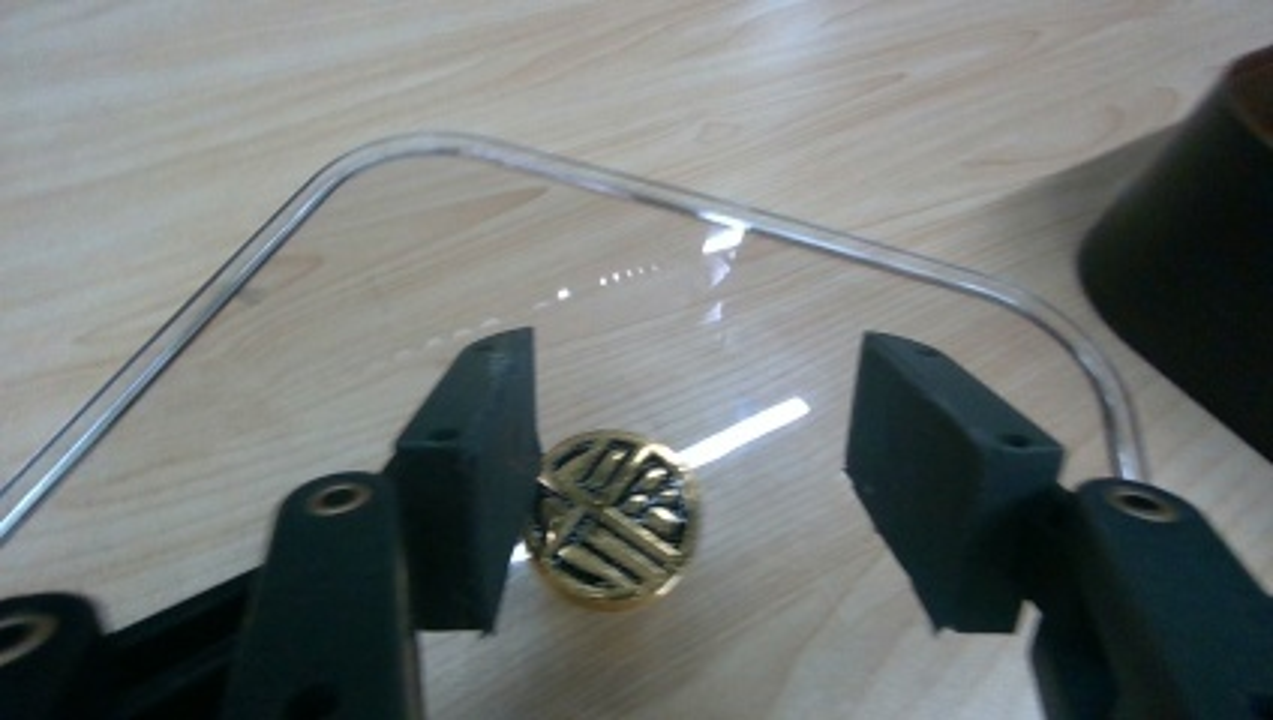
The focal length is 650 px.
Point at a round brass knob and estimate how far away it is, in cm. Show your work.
Location: (610, 520)
Opposite edges: (597, 603), (632, 433)
Apparent size = sqrt((632 - 597)**2 + (603 - 433)**2) = 174 px
Real size ~ 3.2 cm
Depth = focal length * real size / apparent size = 650 * 3.2 / 174 = 12.0 cm
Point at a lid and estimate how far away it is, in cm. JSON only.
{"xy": [451, 271], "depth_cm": 19.2}
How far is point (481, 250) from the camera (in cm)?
19.8
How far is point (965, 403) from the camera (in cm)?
8.2
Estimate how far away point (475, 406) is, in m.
0.080
